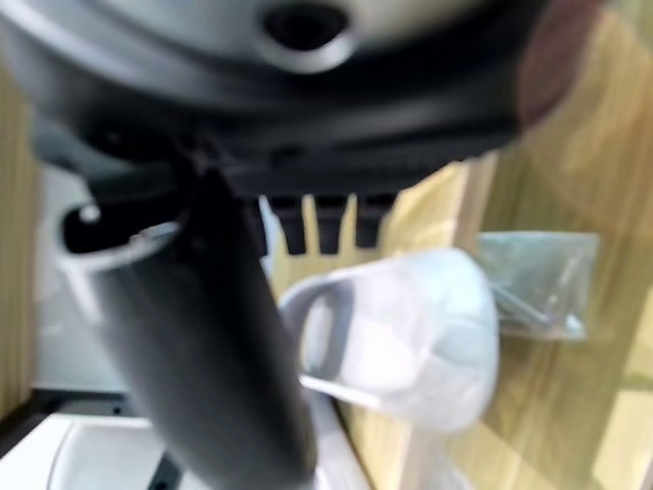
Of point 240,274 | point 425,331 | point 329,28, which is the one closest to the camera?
point 329,28

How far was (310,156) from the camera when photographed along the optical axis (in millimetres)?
61

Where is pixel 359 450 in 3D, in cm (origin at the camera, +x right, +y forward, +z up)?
(2.6, 22.0, -13.9)

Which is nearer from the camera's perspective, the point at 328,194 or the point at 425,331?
the point at 328,194

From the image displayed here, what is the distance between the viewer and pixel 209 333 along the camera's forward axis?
0.068 m

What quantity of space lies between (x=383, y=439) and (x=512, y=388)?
16.5cm

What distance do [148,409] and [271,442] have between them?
35 mm

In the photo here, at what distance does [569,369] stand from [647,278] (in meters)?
0.089

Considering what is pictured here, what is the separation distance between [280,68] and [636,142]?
0.918ft

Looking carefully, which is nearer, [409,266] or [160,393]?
[160,393]

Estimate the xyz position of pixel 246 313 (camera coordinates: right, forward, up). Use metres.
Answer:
(-0.018, 0.073, -0.014)

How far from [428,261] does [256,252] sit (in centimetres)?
10.1

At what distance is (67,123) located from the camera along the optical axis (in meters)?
0.051

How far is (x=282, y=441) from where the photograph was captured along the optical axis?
0.295 feet

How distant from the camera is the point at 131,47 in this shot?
0.141 ft

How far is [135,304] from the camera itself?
0.199 feet

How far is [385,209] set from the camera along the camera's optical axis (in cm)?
13.4

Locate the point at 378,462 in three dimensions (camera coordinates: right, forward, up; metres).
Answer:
(0.036, 0.200, -0.134)

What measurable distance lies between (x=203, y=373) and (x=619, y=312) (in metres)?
0.281

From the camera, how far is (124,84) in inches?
1.83

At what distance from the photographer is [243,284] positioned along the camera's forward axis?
7.2cm

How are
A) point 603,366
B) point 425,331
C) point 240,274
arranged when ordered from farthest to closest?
point 603,366 > point 425,331 > point 240,274

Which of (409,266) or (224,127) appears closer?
(224,127)
